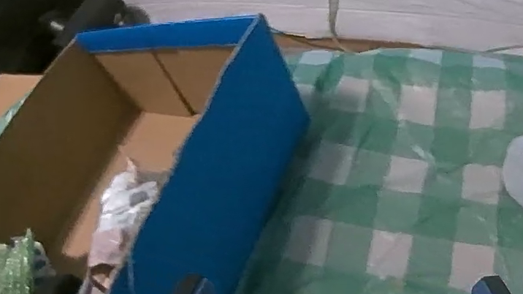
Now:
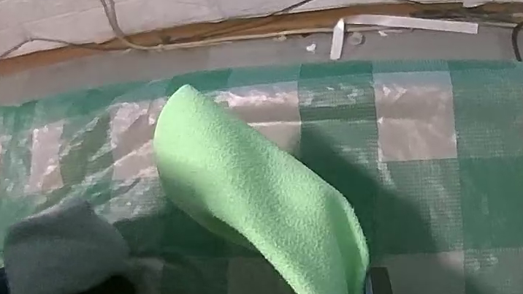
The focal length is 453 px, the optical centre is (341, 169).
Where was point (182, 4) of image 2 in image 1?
[405, 26]
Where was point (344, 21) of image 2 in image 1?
out of view
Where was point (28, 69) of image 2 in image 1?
hidden
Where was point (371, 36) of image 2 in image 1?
out of view
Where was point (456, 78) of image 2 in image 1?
out of view
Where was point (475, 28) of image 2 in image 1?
out of view
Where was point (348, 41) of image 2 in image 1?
out of view
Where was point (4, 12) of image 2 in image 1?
out of view
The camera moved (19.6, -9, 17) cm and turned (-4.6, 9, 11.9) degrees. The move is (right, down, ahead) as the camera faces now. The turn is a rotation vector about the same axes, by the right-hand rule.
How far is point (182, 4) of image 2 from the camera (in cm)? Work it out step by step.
Match in image 1: (405, 26)
Lens distortion: too large to triangulate
Depth by eye ≈ 70.8 cm
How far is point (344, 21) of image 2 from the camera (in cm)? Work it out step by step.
Match in image 1: out of view, so can't triangulate
Depth by eye ≈ 71.0 cm
